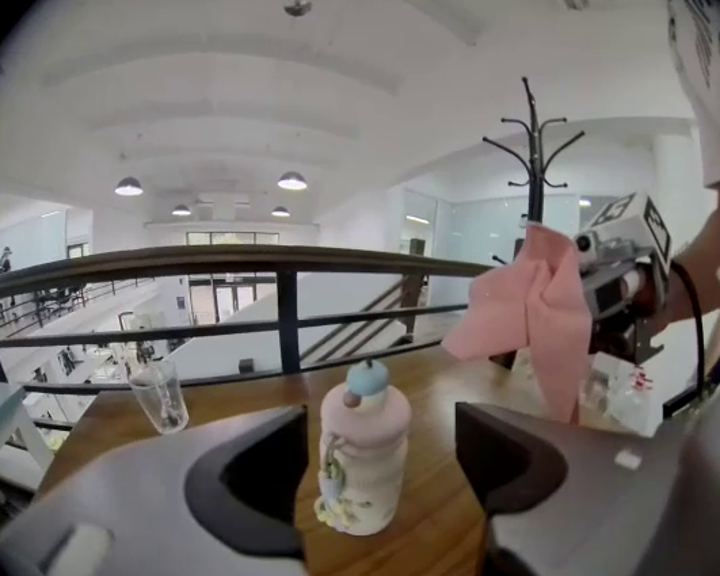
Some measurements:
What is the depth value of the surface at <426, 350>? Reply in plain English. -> It's about 23.5 inches away.
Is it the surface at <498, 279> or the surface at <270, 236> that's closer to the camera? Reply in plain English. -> The closer one is the surface at <498, 279>.
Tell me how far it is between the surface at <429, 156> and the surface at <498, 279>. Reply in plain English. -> Estimated: 100.0 inches.
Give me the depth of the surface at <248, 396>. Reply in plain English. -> It's about 13.8 inches away.
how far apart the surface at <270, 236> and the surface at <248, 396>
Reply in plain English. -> 273.2 inches
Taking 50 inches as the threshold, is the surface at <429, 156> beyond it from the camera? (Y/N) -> Y.
